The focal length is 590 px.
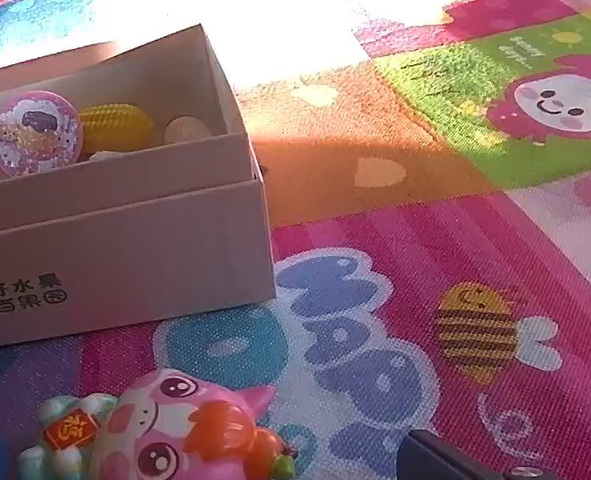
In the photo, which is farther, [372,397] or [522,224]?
[522,224]

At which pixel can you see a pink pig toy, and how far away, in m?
(160, 457), 0.123 m

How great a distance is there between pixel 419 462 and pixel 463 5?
1.497 feet

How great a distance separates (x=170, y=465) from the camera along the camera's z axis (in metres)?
0.122

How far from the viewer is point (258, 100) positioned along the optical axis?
38.8 centimetres

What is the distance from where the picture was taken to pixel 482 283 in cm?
22.3

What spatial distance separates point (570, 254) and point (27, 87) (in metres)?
0.310

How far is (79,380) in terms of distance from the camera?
7.57 inches

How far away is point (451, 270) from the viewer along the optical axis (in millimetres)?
230

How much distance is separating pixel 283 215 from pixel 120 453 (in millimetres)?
165

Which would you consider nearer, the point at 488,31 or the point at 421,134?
the point at 421,134

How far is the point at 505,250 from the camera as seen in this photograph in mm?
239

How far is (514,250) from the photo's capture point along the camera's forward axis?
240 millimetres

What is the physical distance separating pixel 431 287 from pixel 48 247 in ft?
0.457

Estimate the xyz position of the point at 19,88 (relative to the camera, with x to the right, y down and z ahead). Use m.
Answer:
(-0.165, -0.096, 0.331)

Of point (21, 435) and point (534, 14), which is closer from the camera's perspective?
point (21, 435)

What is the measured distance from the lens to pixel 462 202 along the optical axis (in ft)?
0.894

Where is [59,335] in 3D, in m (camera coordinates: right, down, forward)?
(-0.087, 0.035, 0.208)
